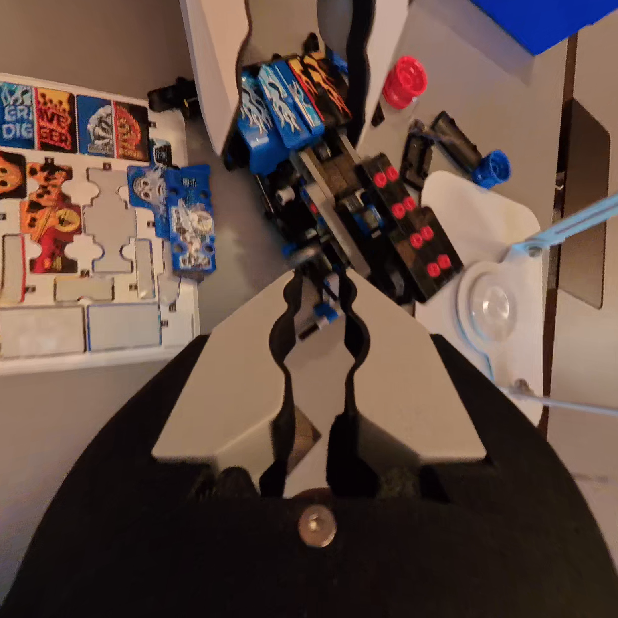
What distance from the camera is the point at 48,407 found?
15.8cm

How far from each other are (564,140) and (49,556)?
54.5cm

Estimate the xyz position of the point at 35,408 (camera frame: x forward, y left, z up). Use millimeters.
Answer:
(156, 127, -46)

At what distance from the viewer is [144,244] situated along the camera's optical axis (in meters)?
0.180

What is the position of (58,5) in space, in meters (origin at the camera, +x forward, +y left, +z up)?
(0.169, 0.130, 0.157)

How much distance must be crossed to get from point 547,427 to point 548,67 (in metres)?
0.414

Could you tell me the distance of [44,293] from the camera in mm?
160

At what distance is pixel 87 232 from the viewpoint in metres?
0.169

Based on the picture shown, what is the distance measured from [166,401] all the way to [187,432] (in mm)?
11

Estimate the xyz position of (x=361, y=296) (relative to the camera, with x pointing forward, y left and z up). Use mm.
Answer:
(111, -18, 5)

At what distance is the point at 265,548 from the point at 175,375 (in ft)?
0.154

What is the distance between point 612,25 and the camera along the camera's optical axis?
451 mm

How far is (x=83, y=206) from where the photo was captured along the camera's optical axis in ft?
0.553

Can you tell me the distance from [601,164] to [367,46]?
453 millimetres

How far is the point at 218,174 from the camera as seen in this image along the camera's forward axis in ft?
0.652

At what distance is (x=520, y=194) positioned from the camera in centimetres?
32.9

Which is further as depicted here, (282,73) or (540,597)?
(282,73)

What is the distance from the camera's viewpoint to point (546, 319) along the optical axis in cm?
33.3

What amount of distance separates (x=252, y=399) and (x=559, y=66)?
1.791 feet
